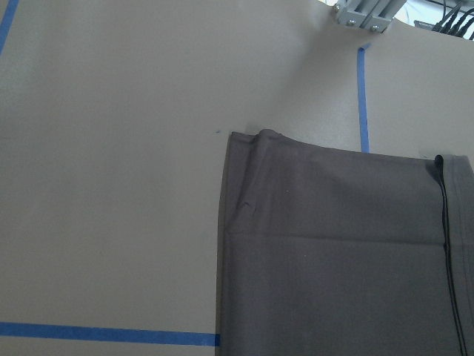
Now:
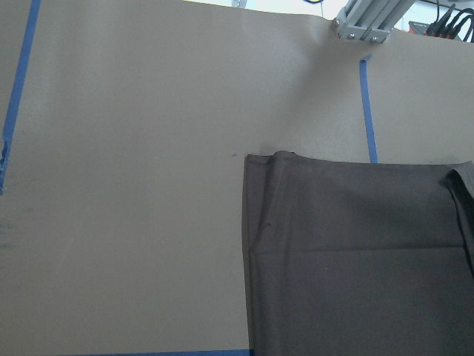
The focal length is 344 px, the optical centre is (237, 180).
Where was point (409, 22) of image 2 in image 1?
[415, 21]
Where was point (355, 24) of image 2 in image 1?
[355, 9]
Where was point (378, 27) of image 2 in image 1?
[378, 15]
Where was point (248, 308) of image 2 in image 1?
[217, 289]
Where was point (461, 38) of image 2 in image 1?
[466, 38]
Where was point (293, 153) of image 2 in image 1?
[280, 134]
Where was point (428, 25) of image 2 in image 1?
[433, 25]
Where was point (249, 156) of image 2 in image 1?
[233, 133]
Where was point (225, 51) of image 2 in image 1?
[218, 27]
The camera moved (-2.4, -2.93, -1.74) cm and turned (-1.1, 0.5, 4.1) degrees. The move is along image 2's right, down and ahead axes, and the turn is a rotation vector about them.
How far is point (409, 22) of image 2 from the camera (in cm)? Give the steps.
Same point in image 1: (415, 21)
Lens distortion: small
Without the rotation = (415, 21) rotated by (1.1, -0.5, -4.1) degrees = (401, 1)
Disparity in y = 1 - 22 = -21 px
Pixels from centre = 1 - 180 = -179 px
Depth = (focal length * move down - pixels from centre * move ahead) / disparity = (344 * (-2.93) - (-179) * (-1.74)) / (-21) = (-1007.92 - 311.46) / (-21) = -1319.38 / (-21) = 62.8 cm
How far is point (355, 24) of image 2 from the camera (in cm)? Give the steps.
Same point in image 1: (355, 9)
Lens distortion: small
Without the rotation = (355, 9) rotated by (1.1, -0.5, -4.1) degrees = (340, -7)
Disparity in y = -7 - 24 = -31 px
Pixels from centre = -7 - 180 = -187 px
Depth = (focal length * move down - pixels from centre * move ahead) / disparity = (344 * (-2.93) - (-187) * (-1.74)) / (-31) = (-1007.92 - 325.38) / (-31) = -1333.3 / (-31) = 43.0 cm
